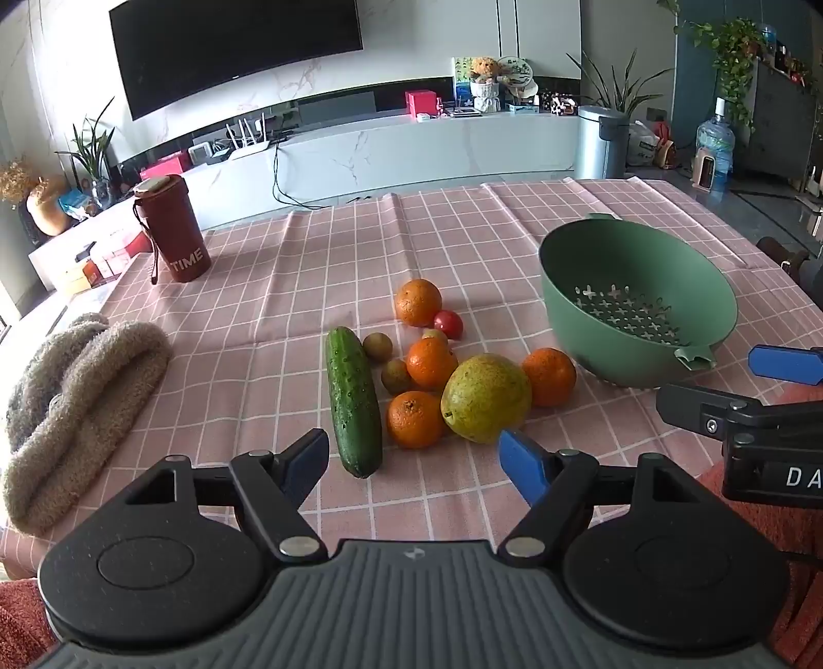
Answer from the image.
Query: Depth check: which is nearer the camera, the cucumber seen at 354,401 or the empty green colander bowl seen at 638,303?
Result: The cucumber
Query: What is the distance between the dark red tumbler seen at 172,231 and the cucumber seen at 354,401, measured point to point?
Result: About 15.8 in
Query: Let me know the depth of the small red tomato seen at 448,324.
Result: About 13.8 in
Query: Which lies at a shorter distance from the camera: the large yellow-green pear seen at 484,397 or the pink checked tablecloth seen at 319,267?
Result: The large yellow-green pear
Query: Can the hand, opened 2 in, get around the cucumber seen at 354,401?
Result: Yes
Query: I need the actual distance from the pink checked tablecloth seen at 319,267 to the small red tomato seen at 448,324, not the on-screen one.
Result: About 8.7 in
